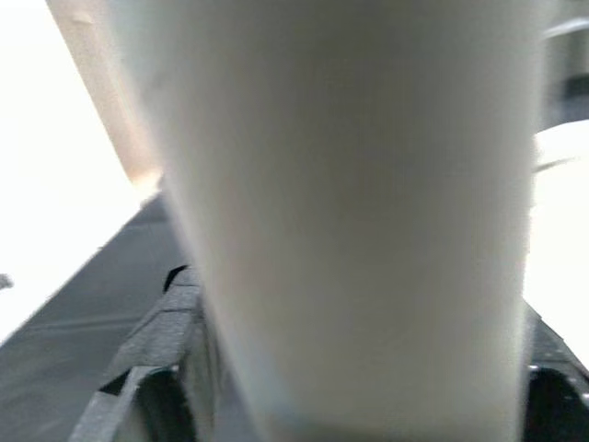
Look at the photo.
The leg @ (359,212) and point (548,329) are two inches apart.
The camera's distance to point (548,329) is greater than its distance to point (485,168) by one inch.
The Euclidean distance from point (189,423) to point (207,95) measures two inches.
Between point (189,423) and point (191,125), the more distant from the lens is point (189,423).
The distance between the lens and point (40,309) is sixteen inches.
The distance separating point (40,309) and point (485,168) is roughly nineteen inches.
